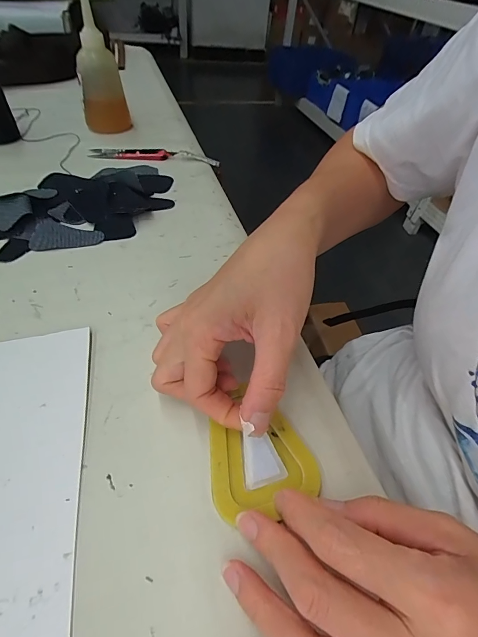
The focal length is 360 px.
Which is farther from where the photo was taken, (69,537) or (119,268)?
(119,268)

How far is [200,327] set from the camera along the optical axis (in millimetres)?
199

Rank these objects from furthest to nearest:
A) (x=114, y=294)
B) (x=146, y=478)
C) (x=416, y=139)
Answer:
(x=114, y=294)
(x=416, y=139)
(x=146, y=478)

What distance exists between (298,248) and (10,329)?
0.739ft

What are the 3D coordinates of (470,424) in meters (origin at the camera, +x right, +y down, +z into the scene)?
(0.138, 0.063, 0.213)

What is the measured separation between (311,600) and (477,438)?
139 millimetres

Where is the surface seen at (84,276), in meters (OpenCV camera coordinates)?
(-0.138, -0.038, 0.319)

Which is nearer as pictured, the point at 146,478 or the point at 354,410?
the point at 146,478

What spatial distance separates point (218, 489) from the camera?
0.201m

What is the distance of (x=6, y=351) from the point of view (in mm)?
260

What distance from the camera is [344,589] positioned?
14.0 cm

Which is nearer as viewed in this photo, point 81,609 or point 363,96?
point 81,609

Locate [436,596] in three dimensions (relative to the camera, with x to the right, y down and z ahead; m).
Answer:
(0.068, 0.096, 0.124)

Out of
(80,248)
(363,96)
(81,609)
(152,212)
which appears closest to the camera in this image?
(81,609)

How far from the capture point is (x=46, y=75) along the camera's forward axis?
2.267ft

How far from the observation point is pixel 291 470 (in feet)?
0.691

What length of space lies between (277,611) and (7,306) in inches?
11.08

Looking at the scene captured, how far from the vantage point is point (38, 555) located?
0.591 ft

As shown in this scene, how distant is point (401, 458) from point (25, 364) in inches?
11.00

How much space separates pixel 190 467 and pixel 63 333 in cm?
14.3

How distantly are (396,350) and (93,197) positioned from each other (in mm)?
368

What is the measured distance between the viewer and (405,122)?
25.2cm

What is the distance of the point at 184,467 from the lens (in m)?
0.212
